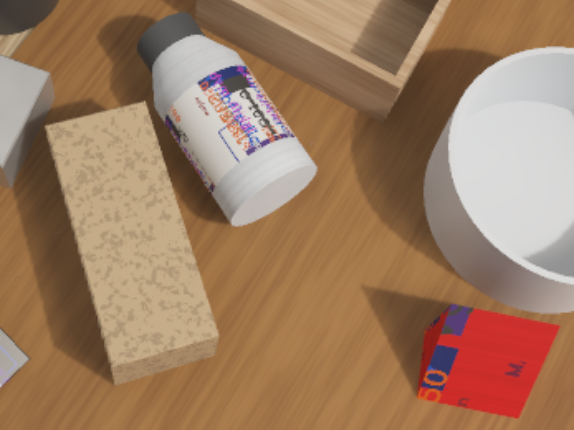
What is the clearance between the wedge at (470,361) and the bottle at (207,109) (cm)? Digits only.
8
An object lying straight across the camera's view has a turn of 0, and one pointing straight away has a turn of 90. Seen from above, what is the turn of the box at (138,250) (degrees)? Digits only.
71
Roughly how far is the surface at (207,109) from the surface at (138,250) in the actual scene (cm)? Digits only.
7
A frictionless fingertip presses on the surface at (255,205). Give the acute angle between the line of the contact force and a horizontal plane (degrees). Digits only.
0
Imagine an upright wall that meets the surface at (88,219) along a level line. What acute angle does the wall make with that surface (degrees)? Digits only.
90
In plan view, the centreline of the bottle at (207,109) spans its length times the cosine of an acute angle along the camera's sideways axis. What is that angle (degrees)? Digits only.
57
